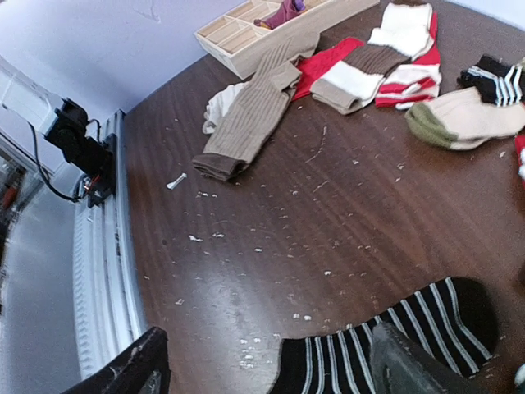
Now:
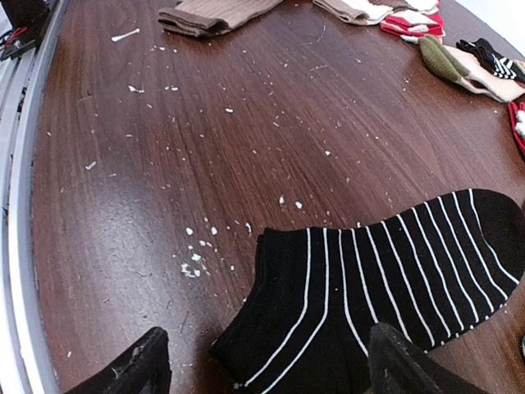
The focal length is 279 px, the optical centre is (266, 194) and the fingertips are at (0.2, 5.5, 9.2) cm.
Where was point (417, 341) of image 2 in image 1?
out of view
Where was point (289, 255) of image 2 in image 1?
[296, 355]
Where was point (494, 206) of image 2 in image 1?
[470, 291]
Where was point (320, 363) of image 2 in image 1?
out of view
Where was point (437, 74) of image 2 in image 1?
[431, 144]
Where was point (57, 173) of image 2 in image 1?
[159, 307]
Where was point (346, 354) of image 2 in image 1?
out of view
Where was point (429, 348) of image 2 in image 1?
out of view
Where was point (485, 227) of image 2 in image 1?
[462, 310]
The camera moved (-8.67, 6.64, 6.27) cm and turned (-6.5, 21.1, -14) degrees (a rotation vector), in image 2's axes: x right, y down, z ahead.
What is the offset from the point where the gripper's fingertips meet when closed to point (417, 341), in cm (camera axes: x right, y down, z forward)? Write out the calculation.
In image 1: out of view, so can't triangulate
Depth ≈ 11.2 cm
Right of the camera ≈ 7.6 cm
Down from the camera ≈ 7.4 cm
From the fingertips = (right, down, depth) − fingertips = (7.6, 7.4, 11.2) − (0.2, 5.5, 9.2) = (7.4, 1.9, 2.0) cm
Is that point where the fingertips would close? no
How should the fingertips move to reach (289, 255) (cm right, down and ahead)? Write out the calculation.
In image 1: (296, 355)
Lens distortion: significant, but it mostly cancels in the depth
Without the rotation = (296, 355) rotated by (6.5, -21.1, 14) degrees = (157, 312)
Disparity in x = 157 − 289 = -132 px
Pixels from centre = 157 − 266 = -109 px
Depth = (focal length × move right − pixels from centre × move ahead) ÷ disparity = (279 × (-8.67) − (-109) × 6.27) ÷ (-132) = (-2418.93 − (-683.43)) ÷ (-132) = -1735.5 ÷ (-132) = 13.1 cm
Right of the camera = (x − centre x) × depth ÷ focal length = (289 − 266) × 13.1 ÷ 279 = 1.1 cm
Down from the camera = (y − centre y) × depth ÷ focal length = (255 − 194) × 13.1 ÷ 279 = 2.9 cm
From the fingertips = (right, down, depth) − fingertips = (1.1, 2.9, 13.1) − (0.2, 5.5, 9.2) = (0.9, -2.6, 3.9) cm
Is that point where the fingertips would close? no
